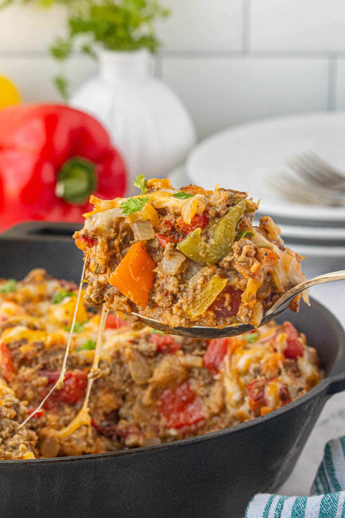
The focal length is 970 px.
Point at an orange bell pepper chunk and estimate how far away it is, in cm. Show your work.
Position in the image: (135, 274)
Edges: (134, 303), (138, 241)
Size in pixels = sqrt((138 - 134)**2 + (303 - 241)**2) = 62 px
Actual size ~ 2.7 cm
Distance from the camera = focal length * actual size / size in pixels = 970 * 2.7 / 62 = 42.2 cm
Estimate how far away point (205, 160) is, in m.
0.766
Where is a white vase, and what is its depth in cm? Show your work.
Position in the image: (137, 114)
Edges: (100, 53), (172, 169)
Size in pixels = sqrt((172 - 100)**2 + (169 - 53)**2) = 137 px
Actual size ~ 11.7 cm
Distance from the camera = focal length * actual size / size in pixels = 970 * 11.7 / 137 = 82.8 cm
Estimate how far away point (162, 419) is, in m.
0.496
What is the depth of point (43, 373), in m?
0.486
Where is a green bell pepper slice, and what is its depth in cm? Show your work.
Position in the image: (217, 237)
Edges: (189, 258), (246, 207)
Size in pixels = sqrt((246 - 189)**2 + (258 - 207)**2) = 76 px
Actual size ~ 3.3 cm
Distance from the camera = focal length * actual size / size in pixels = 970 * 3.3 / 76 = 42.1 cm
